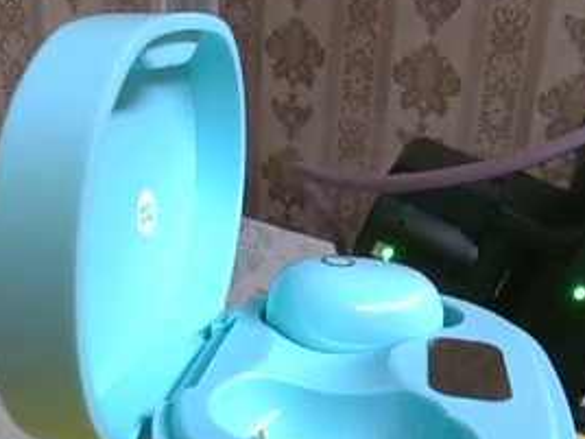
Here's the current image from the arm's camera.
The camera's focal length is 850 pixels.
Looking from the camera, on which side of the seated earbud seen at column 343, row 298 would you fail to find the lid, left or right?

right

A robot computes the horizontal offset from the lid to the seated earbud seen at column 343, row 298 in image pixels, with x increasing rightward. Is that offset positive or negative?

positive

